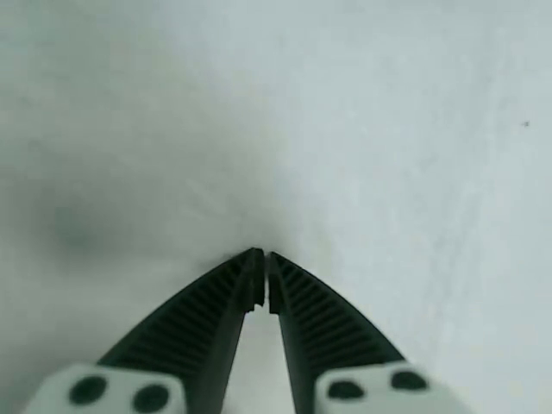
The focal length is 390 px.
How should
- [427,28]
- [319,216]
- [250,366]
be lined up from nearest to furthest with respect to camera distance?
[427,28], [319,216], [250,366]

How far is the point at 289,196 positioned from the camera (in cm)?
11.2

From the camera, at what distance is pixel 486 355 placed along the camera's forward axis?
0.422ft

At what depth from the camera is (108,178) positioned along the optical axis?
0.373 feet

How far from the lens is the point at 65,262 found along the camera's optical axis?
0.410 ft

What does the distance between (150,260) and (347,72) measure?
81 millimetres

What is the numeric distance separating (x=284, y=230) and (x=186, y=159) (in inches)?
1.38

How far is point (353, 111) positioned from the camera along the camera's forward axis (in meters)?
0.102

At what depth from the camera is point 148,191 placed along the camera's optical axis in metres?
0.114

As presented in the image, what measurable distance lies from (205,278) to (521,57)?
0.099 meters

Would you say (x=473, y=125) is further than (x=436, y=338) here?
No

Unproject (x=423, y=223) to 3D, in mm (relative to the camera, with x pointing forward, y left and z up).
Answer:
(112, -40, -5)

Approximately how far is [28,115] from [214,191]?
0.055 metres

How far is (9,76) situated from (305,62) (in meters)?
0.079

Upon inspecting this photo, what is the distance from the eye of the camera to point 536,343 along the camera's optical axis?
12.7cm

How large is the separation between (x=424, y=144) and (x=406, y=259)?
35 millimetres

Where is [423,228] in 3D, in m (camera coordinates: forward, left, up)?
(0.113, -0.040, -0.006)

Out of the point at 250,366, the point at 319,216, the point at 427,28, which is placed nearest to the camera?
the point at 427,28

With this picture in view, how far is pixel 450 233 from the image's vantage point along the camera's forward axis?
0.113m

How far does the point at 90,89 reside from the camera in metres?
0.104

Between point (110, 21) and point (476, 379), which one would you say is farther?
point (476, 379)

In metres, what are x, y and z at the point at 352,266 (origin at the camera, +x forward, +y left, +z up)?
(0.119, -0.021, -0.018)
